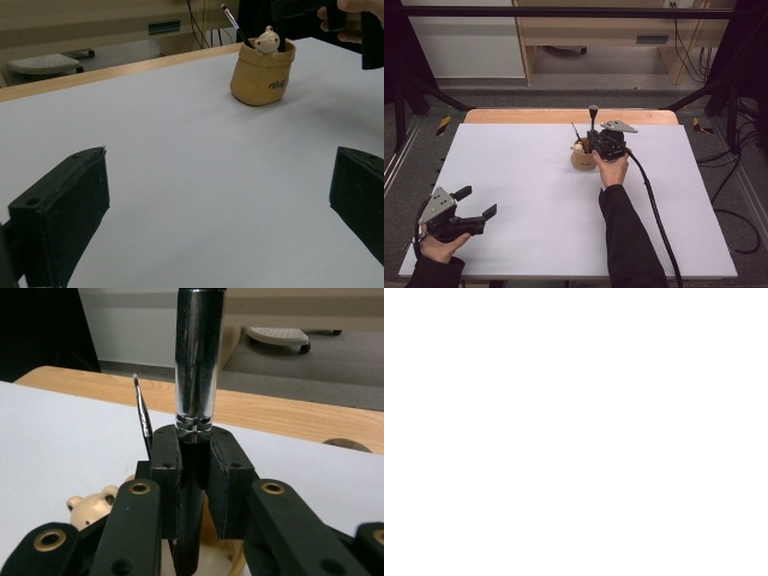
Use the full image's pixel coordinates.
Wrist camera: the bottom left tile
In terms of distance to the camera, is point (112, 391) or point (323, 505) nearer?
point (323, 505)

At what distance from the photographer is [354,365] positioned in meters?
1.567

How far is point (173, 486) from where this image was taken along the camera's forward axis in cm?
7.6

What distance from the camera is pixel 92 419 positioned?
327 mm

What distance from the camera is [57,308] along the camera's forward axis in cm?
123.6

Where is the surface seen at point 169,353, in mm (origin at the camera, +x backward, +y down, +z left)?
(-1473, -446, 128)

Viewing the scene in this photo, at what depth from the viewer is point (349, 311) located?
112.5cm

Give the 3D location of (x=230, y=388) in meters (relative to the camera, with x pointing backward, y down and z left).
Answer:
(-1.490, -0.246, -0.209)

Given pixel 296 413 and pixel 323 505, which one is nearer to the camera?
pixel 323 505

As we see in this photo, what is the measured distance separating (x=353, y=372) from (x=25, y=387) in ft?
5.320

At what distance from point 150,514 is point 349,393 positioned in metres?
1.550

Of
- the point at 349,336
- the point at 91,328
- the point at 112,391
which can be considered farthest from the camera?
the point at 349,336

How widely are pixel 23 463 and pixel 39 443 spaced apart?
1.29 inches

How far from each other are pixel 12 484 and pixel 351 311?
132.5 cm

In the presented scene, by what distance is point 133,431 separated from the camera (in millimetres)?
304

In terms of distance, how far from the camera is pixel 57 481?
0.253 meters

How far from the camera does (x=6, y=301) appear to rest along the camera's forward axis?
3.340ft
